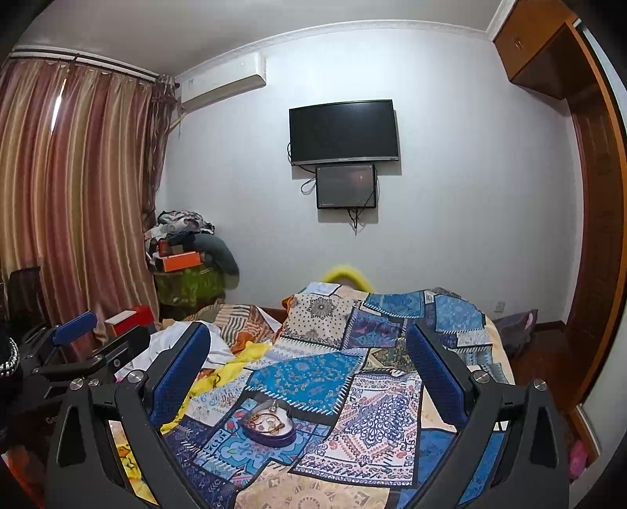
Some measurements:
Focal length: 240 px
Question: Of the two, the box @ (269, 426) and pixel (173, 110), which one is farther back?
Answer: pixel (173, 110)

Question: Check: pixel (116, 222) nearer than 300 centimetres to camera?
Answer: Yes.

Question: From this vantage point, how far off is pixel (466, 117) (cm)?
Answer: 120.3

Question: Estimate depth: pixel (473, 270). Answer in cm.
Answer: 141.8

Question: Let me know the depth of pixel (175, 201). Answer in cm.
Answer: 205.0

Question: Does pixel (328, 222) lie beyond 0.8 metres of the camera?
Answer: Yes.

